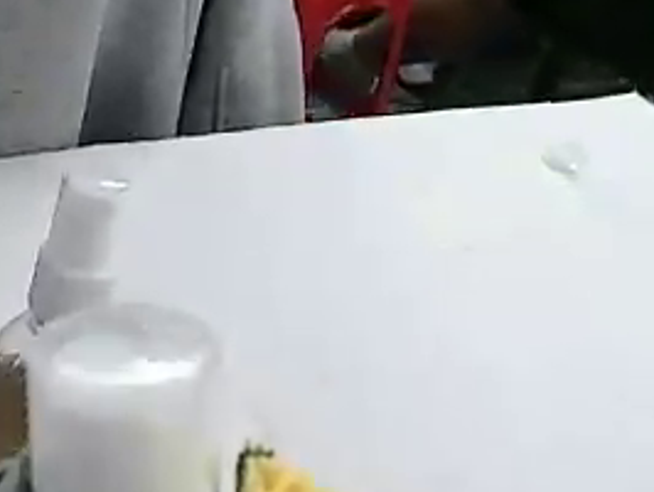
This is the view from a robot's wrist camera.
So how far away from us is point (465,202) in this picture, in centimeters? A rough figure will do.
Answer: 62 centimeters
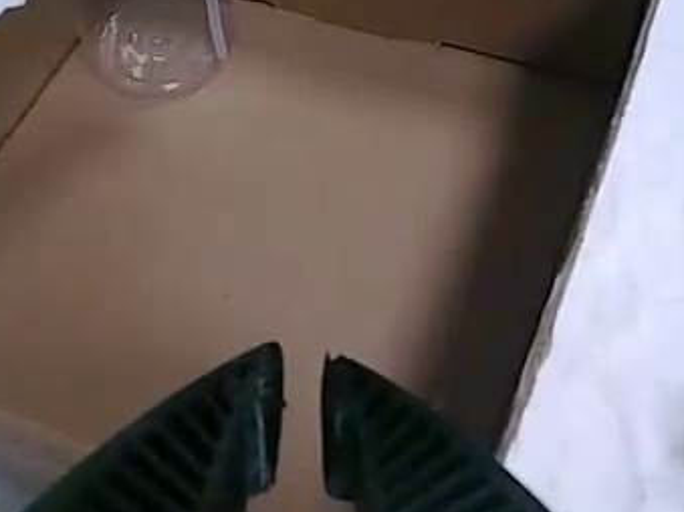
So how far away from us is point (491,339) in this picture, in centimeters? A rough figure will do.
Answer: 22 centimeters
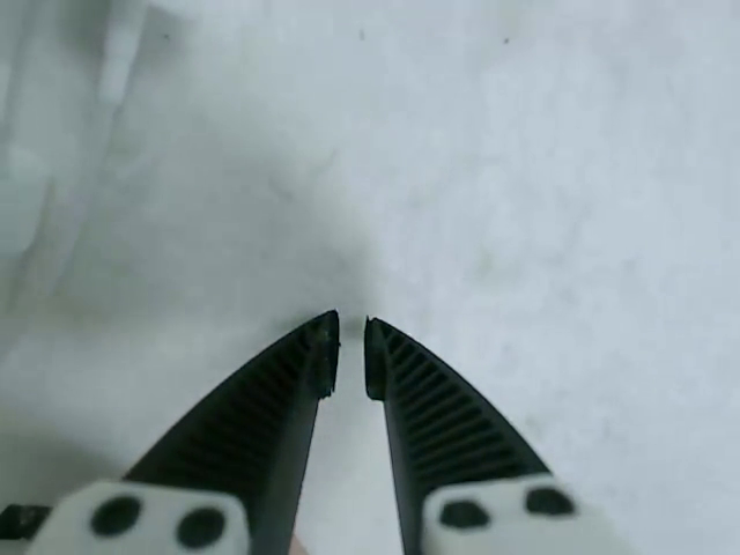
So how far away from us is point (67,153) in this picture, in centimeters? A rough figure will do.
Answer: 12 centimeters
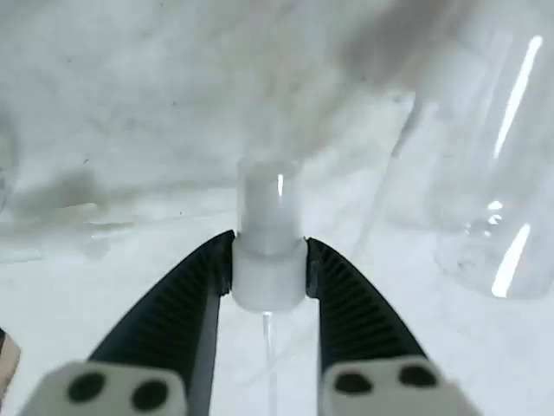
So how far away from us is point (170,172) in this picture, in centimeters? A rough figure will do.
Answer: 16 centimeters
